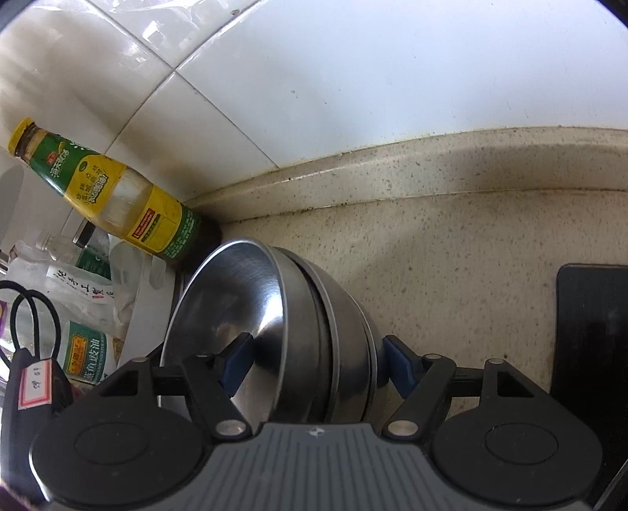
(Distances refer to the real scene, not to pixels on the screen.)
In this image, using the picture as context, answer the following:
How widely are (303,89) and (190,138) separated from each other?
0.122m

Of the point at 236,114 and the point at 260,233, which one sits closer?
the point at 236,114

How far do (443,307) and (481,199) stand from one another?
0.264ft

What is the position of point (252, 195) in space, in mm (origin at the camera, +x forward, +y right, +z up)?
(264, -61, 73)

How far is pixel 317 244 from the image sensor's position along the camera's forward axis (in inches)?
9.48

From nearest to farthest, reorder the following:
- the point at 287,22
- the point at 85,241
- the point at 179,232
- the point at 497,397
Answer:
the point at 497,397 < the point at 287,22 < the point at 179,232 < the point at 85,241

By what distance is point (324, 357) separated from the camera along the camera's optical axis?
10.0cm

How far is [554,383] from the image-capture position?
0.104 m

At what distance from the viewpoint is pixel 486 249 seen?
160mm

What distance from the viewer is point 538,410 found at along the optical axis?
0.052 m

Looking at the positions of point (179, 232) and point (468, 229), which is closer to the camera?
point (468, 229)

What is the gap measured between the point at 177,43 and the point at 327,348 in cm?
19.7

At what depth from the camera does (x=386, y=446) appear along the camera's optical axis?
5.1cm

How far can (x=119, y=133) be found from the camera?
22.3 cm

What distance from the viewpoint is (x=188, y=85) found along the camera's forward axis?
16.3cm

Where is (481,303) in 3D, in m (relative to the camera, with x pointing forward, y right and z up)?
(0.151, 0.096, -0.018)

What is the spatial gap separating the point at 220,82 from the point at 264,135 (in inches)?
2.25
